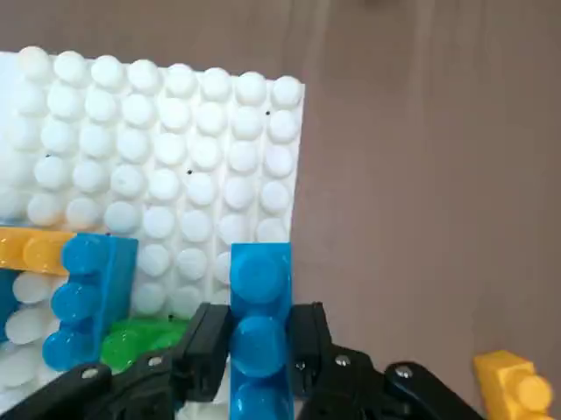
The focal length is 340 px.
As for the blue block seen at (260, 324) and pixel (59, 304), the farther away is pixel (59, 304).
As for pixel (234, 149) and pixel (362, 110), the farther away is pixel (362, 110).
As for pixel (450, 151) and pixel (270, 336), the farther away is pixel (450, 151).
The distance between the lens and pixel (14, 24) is 0.325 meters.
Pixel (280, 32) sits 0.340 meters from the camera.
The distance from pixel (280, 32) to pixel (270, 336) is 0.313 meters.
